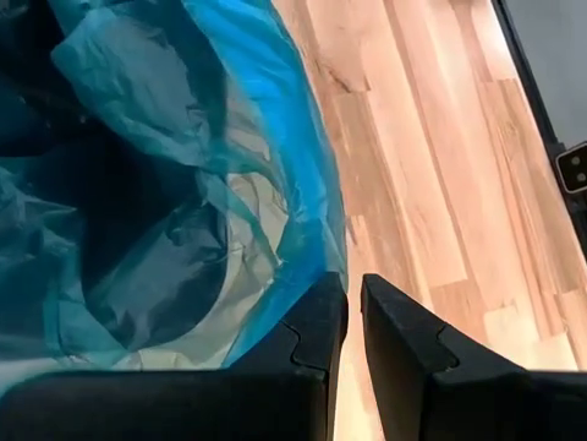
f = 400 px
**Question:** Quick one: depth of the surface at (417, 63)?
a. 30 cm b. 43 cm
**Answer:** b

**Question:** depth from camera for the surface at (402, 338)
a. 2 cm b. 7 cm c. 3 cm
**Answer:** b

**Question:** Depth reading at the surface at (431, 234)?
a. 38 cm b. 66 cm c. 114 cm d. 22 cm
**Answer:** a

**Question:** camera to the surface at (475, 169) distance pls
a. 88 cm b. 40 cm
**Answer:** b

